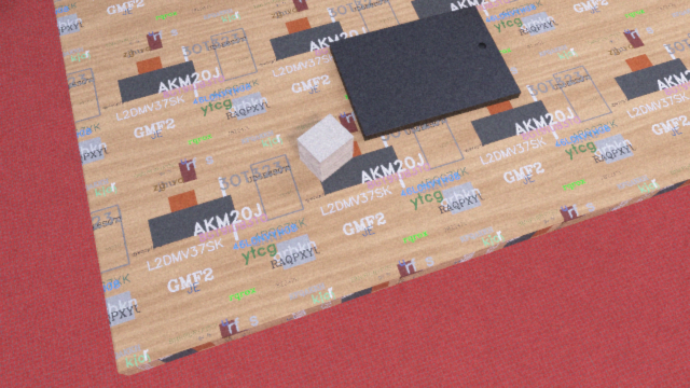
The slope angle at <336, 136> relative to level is 0°.
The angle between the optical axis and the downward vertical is 23°.
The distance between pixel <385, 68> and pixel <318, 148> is 13.2 cm.
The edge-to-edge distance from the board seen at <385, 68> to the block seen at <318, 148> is 2.1 cm.
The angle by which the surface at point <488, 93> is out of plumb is 90°.
